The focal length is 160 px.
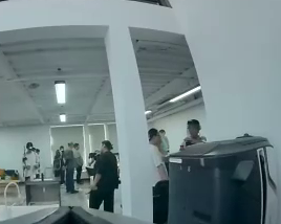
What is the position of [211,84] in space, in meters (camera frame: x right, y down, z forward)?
(0.761, -0.293, 1.801)

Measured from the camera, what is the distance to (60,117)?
4566 mm

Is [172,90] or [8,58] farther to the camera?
[172,90]

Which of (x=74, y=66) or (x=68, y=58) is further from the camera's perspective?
(x=74, y=66)

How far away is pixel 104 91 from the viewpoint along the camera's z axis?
407.0 centimetres

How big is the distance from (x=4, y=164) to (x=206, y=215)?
5365 millimetres

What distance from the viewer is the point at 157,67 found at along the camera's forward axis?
3459 millimetres

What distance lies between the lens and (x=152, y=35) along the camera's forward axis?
196.2cm

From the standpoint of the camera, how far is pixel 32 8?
131.6cm

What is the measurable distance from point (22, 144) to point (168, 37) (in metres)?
4.740

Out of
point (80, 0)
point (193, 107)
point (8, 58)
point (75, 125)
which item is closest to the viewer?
point (80, 0)

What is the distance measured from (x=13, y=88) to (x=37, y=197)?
261.5 cm

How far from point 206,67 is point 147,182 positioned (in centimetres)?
135.3

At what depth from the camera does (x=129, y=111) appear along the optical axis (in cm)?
144.5

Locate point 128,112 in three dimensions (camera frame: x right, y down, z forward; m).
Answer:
(-0.103, 0.004, 1.437)

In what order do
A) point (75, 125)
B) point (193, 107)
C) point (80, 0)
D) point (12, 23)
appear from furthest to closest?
point (193, 107)
point (75, 125)
point (80, 0)
point (12, 23)

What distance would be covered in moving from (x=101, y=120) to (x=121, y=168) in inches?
161.61

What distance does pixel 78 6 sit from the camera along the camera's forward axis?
1.546 metres

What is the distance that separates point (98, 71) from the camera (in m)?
3.082

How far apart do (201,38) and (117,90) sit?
1.153 meters

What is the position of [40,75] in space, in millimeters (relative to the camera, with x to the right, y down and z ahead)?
(-1812, -744, 2559)

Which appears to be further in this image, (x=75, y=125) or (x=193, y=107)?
(x=193, y=107)

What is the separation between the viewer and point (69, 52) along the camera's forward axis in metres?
2.232
